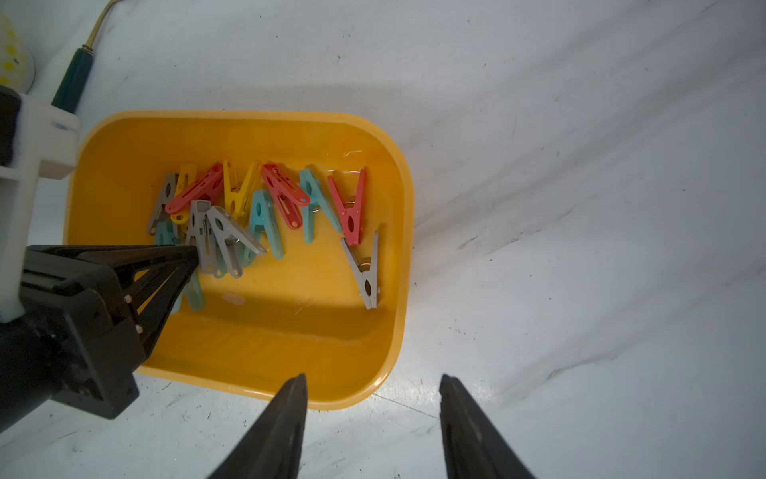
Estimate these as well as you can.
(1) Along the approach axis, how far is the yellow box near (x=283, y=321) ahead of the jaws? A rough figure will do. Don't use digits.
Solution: one hundred thirteen millimetres
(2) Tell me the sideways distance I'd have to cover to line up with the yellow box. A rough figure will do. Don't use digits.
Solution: eighty millimetres left
